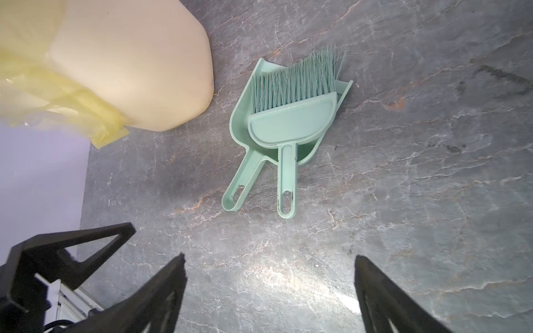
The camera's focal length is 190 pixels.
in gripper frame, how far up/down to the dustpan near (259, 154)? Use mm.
Down: 25 millimetres
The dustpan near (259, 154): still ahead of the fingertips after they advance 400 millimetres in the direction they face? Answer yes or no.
No
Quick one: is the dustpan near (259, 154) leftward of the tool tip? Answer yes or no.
Yes
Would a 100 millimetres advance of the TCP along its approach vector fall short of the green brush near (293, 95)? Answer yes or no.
Yes
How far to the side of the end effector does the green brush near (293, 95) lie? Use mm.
Right: 34 millimetres
